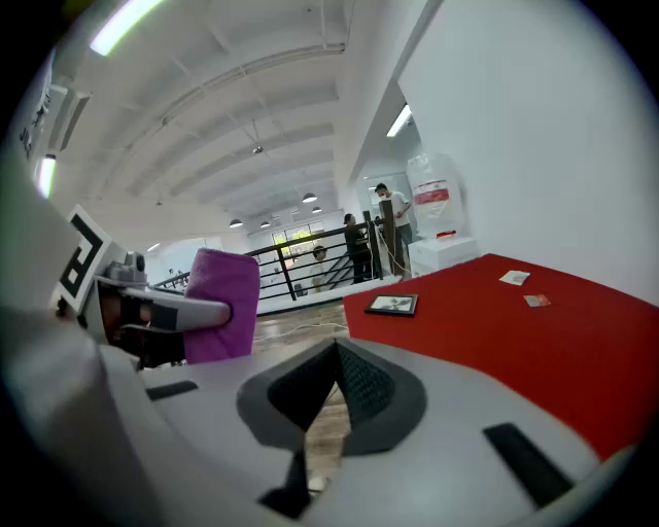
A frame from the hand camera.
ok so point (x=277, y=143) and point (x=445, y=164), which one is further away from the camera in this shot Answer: point (x=277, y=143)
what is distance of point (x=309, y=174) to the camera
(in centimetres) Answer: 474 centimetres
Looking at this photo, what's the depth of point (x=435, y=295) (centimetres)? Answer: 46 centimetres
